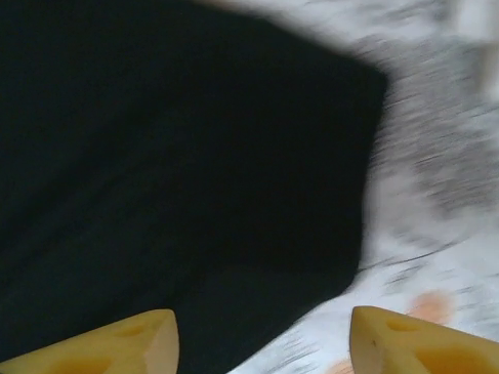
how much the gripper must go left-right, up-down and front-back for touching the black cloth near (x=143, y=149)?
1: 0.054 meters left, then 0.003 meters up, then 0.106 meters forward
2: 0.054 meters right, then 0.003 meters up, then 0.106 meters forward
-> 1: 0.054 meters left, then 0.003 meters up, then 0.106 meters forward
